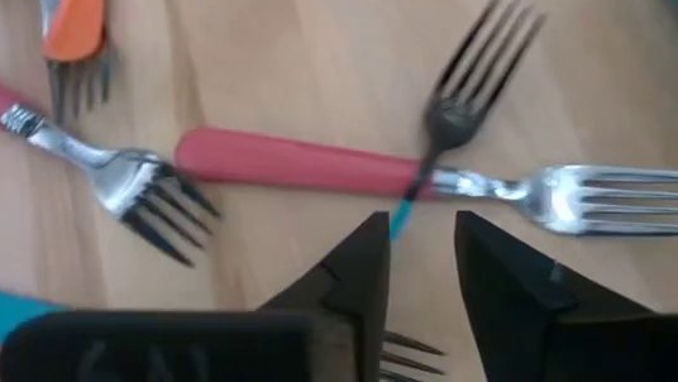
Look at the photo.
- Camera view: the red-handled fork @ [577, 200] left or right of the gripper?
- Right
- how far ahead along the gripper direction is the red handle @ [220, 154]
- 4 centimeters
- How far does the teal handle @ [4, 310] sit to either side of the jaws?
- Left 14 centimeters
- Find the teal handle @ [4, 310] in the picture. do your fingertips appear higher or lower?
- Higher
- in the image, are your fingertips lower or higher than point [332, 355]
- Higher
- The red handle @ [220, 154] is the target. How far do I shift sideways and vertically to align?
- Left 7 centimeters, up 0 centimeters
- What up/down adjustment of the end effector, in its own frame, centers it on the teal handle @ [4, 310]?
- Down 4 centimeters
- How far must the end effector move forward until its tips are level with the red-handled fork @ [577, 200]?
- 4 centimeters
